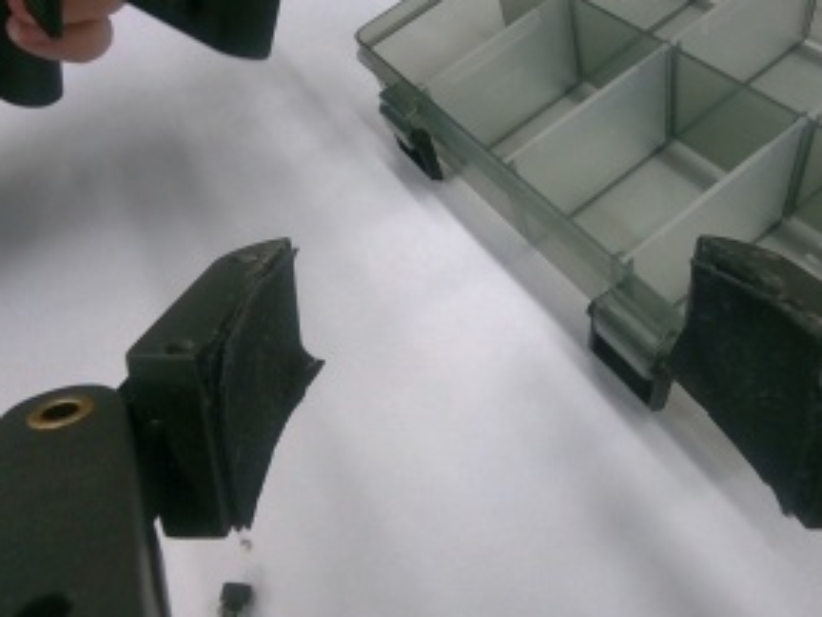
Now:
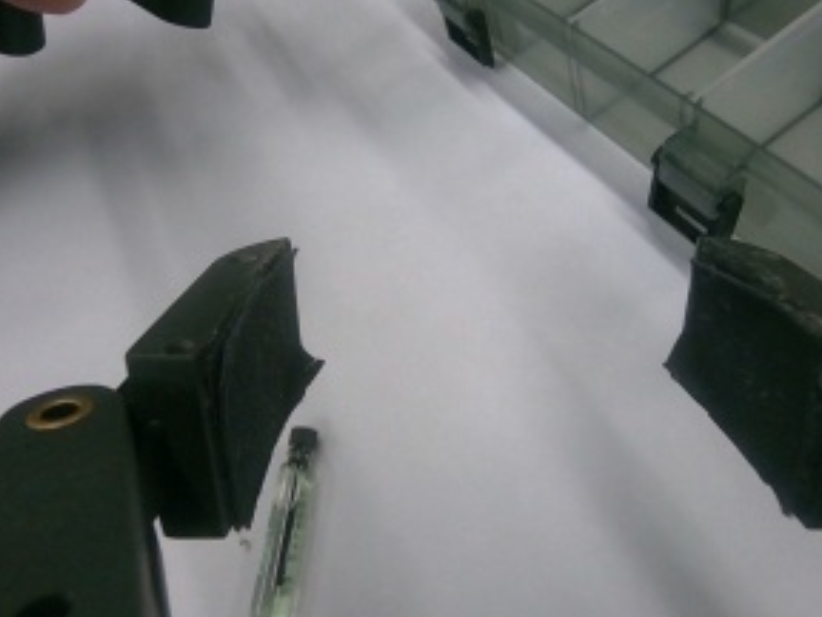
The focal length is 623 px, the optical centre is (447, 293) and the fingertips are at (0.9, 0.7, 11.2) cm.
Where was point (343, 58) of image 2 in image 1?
[301, 159]
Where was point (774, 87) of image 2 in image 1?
[719, 225]
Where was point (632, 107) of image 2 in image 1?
[569, 251]
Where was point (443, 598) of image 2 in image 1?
out of view
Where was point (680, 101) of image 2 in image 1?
[611, 260]
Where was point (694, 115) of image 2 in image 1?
[625, 275]
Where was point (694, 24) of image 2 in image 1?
[642, 143]
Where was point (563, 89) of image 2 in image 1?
[507, 212]
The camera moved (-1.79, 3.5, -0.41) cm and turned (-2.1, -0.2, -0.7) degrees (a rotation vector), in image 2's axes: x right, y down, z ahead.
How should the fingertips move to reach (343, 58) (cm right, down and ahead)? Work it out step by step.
Match in image 1: (301, 159)
Lens distortion: small
With the camera's turn undone = (301, 159) rotated by (2.1, 0.2, 0.7) degrees = (304, 133)
Disparity in y = 133 − 58 = 75 px
Pixels from centre = 133 − 293 = -160 px
Depth = (focal length × move down − pixels from centre × move ahead) / disparity = (623 × 3.5 − (-160) × (-0.41)) / 75 = (2180.5 − 65.6) / 75 = 2114.9 / 75 = 28.2 cm
Right of the camera = (x − centre x) × depth / focal length = (343 − 447) × 28.2 / 623 = -4.7 cm
Down from the camera = (y − centre y) × depth / focal length = (58 − 293) × 28.2 / 623 = -10.6 cm
Offset = (right, down, depth) − fingertips = (-4.7, -10.6, 28.2) − (0.9, 0.7, 11.2) = (-5.6, -11.3, 17.0) cm
Is that point where the fingertips would close? no
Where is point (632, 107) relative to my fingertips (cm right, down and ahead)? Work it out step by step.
Match in image 1: (569, 251)
Lens distortion: small
With the camera's turn undone = (569, 251) rotated by (2.1, 0.2, 0.7) degrees = (572, 229)
Disparity in y = 229 − 107 = 122 px
Pixels from centre = 229 − 293 = -64 px
Depth = (focal length × move down − pixels from centre × move ahead) / disparity = (623 × 3.5 − (-64) × (-0.41)) / 122 = (2180.5 − 26.24) / 122 = 2154.26 / 122 = 17.7 cm
Right of the camera = (x − centre x) × depth / focal length = (632 − 447) × 17.7 / 623 = 5.3 cm
Down from the camera = (y − centre y) × depth / focal length = (107 − 293) × 17.7 / 623 = -5.3 cm
Offset = (right, down, depth) − fingertips = (5.3, -5.3, 17.7) − (0.9, 0.7, 11.2) = (4.4, -6.0, 6.5) cm
Is that point where the fingertips would close? no
